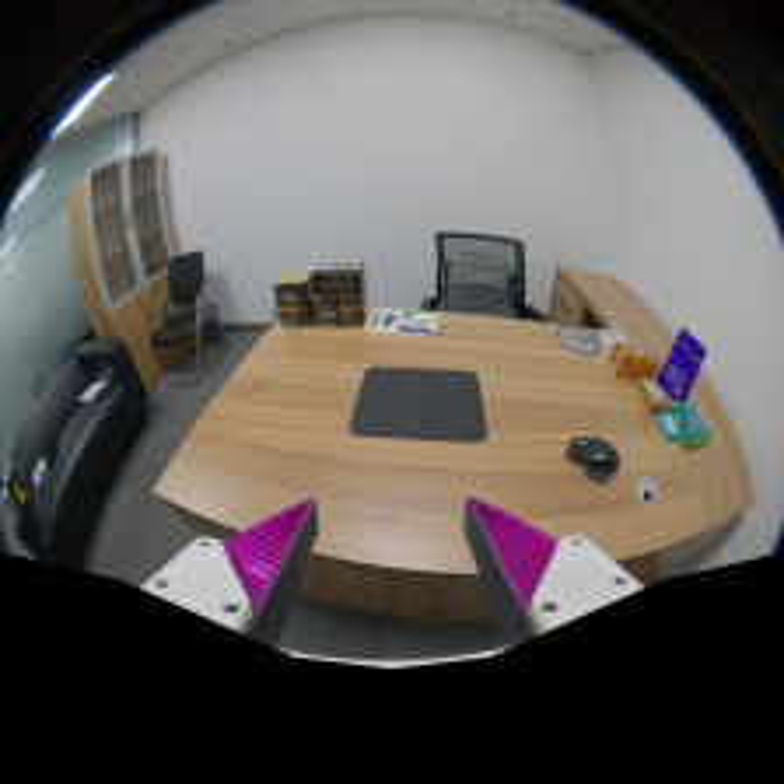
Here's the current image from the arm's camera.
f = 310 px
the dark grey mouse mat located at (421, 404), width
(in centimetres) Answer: 25.9 centimetres.
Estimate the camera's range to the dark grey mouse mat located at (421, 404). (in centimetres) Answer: 61.8 centimetres.
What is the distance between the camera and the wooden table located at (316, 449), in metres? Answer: 0.536 metres.
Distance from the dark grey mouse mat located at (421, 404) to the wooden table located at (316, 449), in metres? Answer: 0.227 metres.
